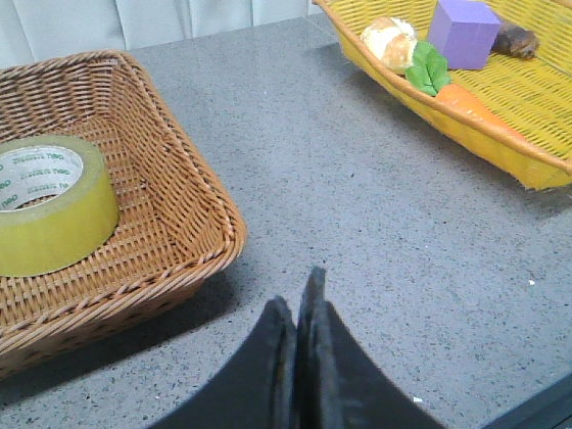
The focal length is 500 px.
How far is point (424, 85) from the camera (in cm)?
53.4
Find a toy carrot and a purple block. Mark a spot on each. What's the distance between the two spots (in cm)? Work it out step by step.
Toy carrot: pixel (429, 72), depth ≈ 53.3 cm
Purple block: pixel (463, 31), depth ≈ 57.9 cm
Offset in the image plane ≈ 7.8 cm
Depth offset = 57.9 - 53.3 = 4.6 cm
Straight-line distance = sqrt(offset in the image plane^2 + depth offset^2) = sqrt(7.8^2 + 4.6^2) = 9.1 cm
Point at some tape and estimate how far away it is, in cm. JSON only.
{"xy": [52, 174], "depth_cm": 41.4}
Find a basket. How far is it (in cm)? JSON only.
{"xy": [179, 232], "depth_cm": 38.6}
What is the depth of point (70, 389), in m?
0.312
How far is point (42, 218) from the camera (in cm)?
33.6
